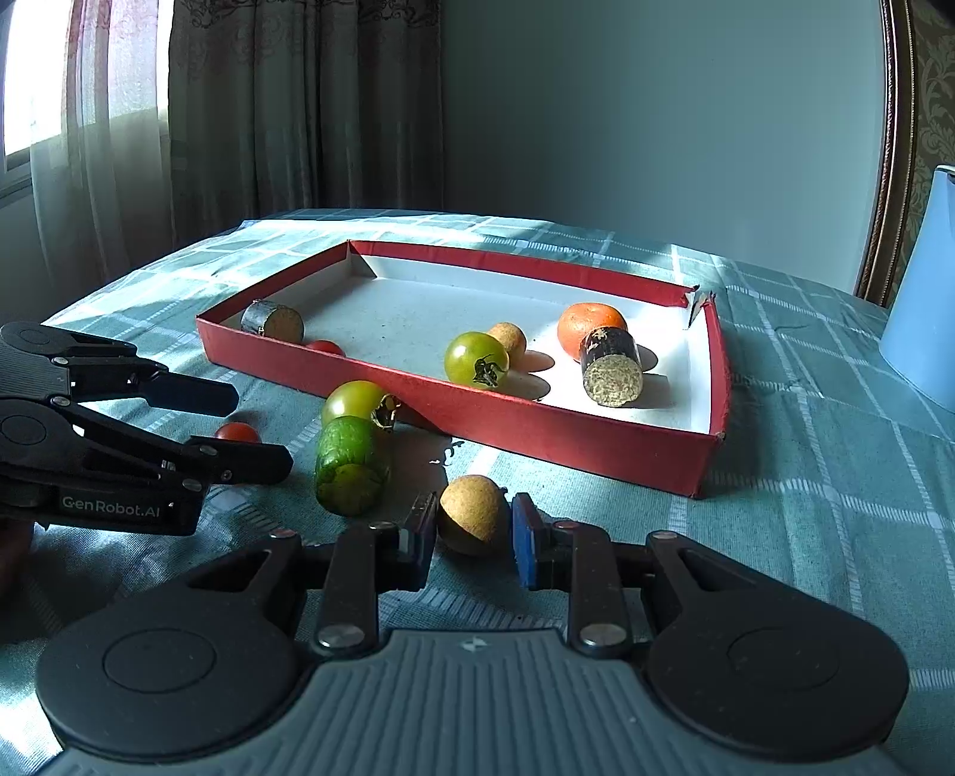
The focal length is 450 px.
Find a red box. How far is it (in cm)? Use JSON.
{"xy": [573, 433], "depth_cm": 18.4}
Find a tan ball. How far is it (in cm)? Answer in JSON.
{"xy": [472, 521], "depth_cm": 13.4}
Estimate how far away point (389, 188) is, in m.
1.205
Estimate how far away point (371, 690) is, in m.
0.046
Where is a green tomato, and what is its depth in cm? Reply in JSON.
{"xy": [476, 359], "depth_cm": 22.7}
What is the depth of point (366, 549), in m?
0.083
